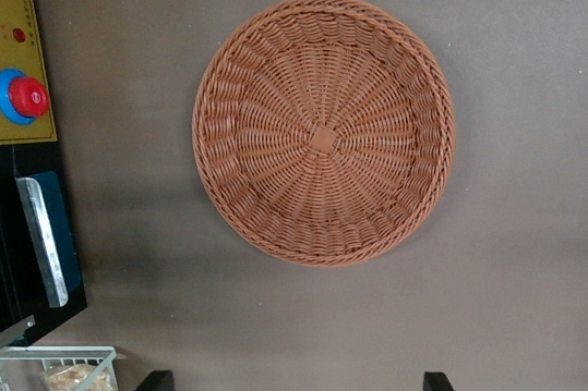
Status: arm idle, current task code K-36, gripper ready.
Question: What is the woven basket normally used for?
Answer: Holding bread, fruit or small items.

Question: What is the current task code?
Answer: The current task code is K-36.

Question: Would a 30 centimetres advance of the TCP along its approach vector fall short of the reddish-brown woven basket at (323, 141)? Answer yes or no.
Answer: Yes.

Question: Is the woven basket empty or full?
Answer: Empty.

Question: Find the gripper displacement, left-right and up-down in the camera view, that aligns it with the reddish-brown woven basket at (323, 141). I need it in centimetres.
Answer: The move is 0.2 centimetres to the right and 11.6 centimetres up.

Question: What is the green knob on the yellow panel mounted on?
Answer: The knob is red, on a blue ring.

